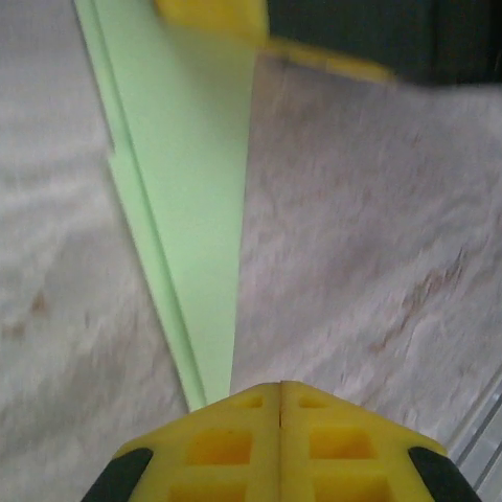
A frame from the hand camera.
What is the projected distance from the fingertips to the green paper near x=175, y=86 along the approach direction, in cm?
5.1 cm more.
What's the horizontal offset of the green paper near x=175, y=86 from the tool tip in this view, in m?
0.028 m to the left, roughly.
